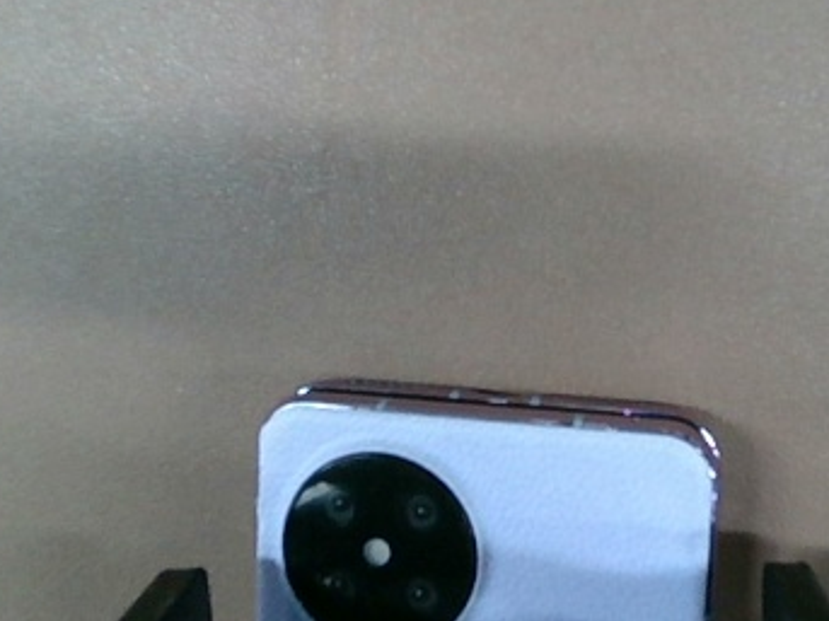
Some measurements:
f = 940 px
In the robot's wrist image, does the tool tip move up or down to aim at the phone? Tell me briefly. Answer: That's a move up.
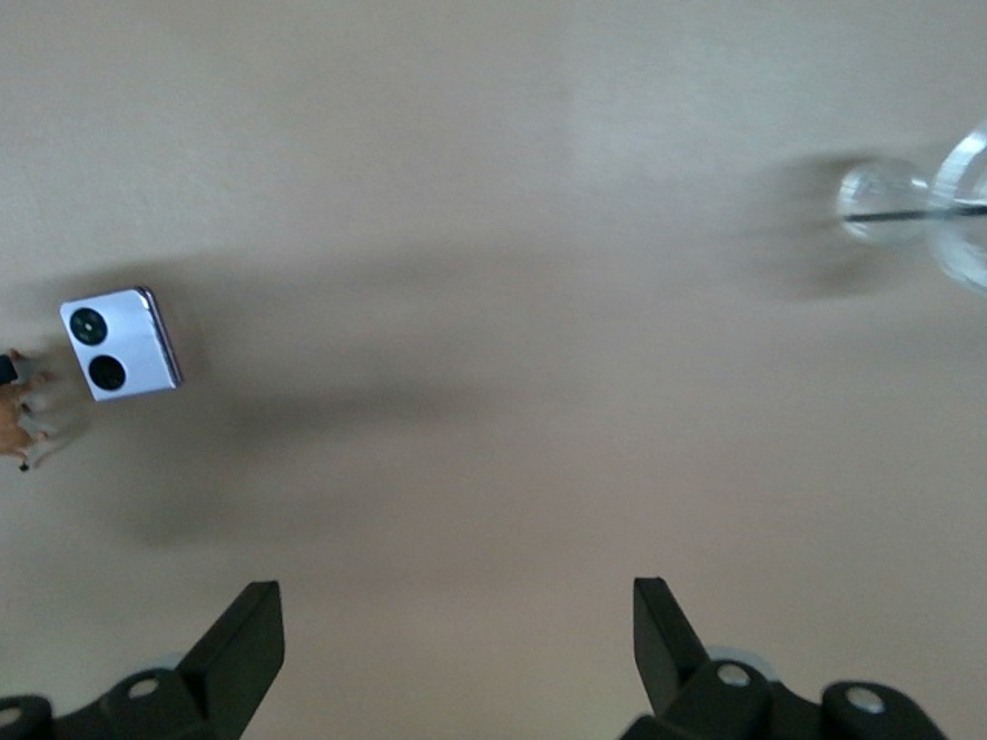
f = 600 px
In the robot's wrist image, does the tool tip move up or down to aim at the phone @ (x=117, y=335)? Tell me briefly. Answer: That's a move up.
